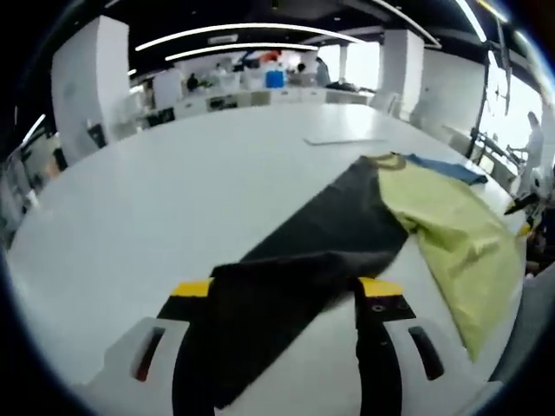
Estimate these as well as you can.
If I drew a straight line from the spot at pixel (149, 280) to the spot at pixel (410, 295), how long would it be? [centimetres] A rough figure will do.
28 cm

Need the farther of the spot at pixel (224, 55) and the spot at pixel (410, 295) from the camera.
the spot at pixel (224, 55)

Depth of the spot at pixel (314, 81) from the viewer? [centimetres] A rough figure will do.
315 cm

Give the depth of the spot at pixel (218, 235) relative to the camera. [centimetres] A rough figure will do.
21 cm

From the camera's point of view, how much farther is the spot at pixel (149, 280) than the spot at pixel (342, 356)? [centimetres] A rough figure will do.
4 cm

What's the length of the vector from the spot at pixel (224, 55) to the spot at pixel (296, 244)? [centimetres] A rough figure will do.
638 cm

The spot at pixel (296, 244) — depth? [centimetres] A rough figure will do.
20 cm

